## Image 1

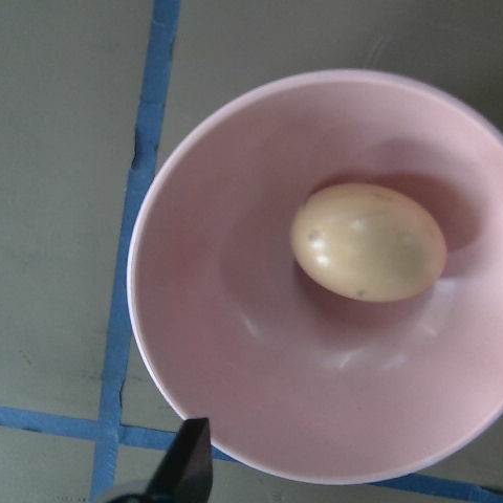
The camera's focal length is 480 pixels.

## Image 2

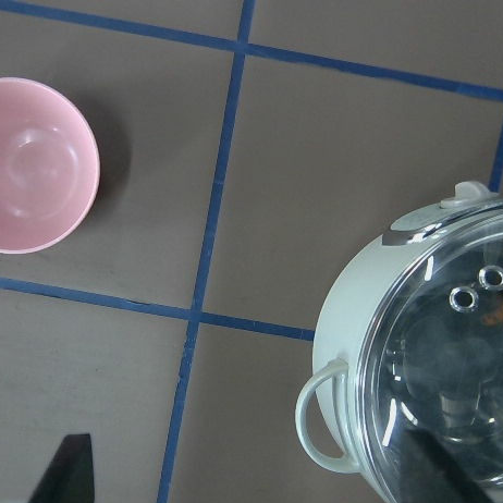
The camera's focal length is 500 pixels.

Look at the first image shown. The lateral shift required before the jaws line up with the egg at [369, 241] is 0.005 metres to the right.
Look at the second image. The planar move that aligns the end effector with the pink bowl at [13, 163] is 0.176 metres to the left and 0.114 metres up.
